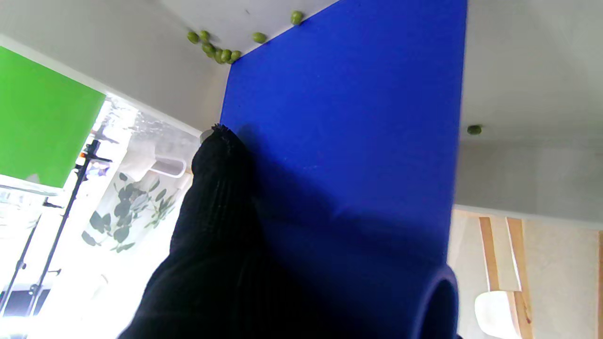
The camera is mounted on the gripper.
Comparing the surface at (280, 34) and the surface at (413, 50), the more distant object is the surface at (280, 34).
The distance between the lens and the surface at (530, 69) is 9.4 cm.
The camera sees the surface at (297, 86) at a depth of 9.5 cm.
